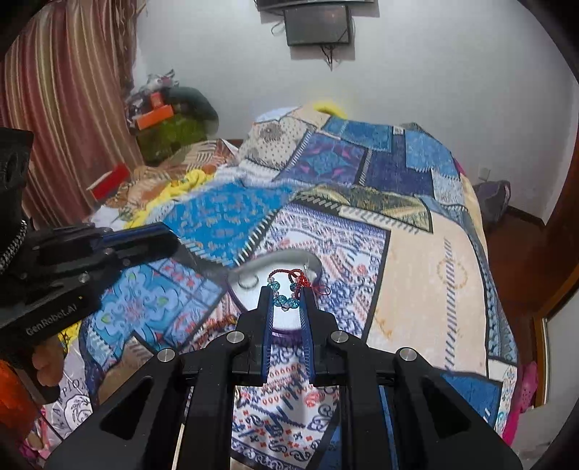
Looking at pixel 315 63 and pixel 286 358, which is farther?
pixel 315 63

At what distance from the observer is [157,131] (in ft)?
4.378

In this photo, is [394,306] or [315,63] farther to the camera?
[315,63]

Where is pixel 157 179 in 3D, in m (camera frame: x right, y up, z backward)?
(-0.584, 0.283, -0.911)

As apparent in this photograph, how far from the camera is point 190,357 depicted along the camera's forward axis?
0.069m

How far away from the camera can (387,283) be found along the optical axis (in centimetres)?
24.4

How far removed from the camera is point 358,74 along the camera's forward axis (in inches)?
41.10

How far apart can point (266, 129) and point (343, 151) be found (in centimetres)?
25.5

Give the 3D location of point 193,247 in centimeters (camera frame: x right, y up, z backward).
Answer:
(-13.0, -1.2, -30.8)

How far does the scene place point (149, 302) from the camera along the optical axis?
243mm

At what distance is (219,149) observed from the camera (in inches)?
41.43

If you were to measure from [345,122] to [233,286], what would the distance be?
0.794 meters

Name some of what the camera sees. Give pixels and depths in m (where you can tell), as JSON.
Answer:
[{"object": "heart-shaped tin", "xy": [311, 263], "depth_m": 0.238}, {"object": "patchwork bedspread", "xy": [409, 253], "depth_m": 0.277}, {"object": "plain silver ring", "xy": [248, 281]}, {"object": "dark screen", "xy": [317, 30]}]

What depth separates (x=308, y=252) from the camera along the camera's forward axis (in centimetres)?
24.3

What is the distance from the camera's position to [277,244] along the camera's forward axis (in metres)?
0.304

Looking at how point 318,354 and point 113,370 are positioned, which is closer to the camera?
point 318,354

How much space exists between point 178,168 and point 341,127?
0.824 m

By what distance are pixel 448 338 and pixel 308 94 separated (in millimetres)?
1530
